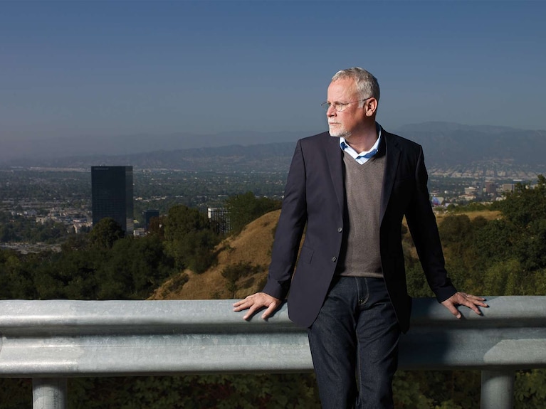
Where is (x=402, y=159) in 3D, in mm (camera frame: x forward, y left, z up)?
(2182, -460, 159)

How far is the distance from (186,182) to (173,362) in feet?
216

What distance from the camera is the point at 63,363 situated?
78.1 inches

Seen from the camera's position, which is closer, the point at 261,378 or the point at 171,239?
the point at 261,378

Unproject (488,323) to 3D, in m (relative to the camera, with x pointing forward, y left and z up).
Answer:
(2.07, -0.73, -0.40)

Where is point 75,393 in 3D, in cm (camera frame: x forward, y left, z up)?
(299, 96, -92)

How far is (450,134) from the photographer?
78.0 m

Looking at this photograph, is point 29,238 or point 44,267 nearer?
point 44,267

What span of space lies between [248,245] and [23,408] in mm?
48329

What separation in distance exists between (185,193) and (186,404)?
200 ft

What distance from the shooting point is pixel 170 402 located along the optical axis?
2.99 metres

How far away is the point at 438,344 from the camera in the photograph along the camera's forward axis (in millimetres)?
2084

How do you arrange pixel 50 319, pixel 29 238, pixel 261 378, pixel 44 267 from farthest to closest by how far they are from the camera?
pixel 29 238, pixel 44 267, pixel 261 378, pixel 50 319

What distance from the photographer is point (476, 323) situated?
6.80 feet

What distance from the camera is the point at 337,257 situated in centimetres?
208

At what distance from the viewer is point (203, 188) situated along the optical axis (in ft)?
213

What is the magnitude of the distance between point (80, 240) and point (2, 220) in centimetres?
791

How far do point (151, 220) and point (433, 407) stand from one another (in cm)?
5884

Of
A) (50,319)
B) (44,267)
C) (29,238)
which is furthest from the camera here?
(29,238)

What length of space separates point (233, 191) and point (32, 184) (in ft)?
82.0

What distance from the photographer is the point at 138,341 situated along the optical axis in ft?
6.54

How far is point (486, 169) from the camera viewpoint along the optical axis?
70.5 m
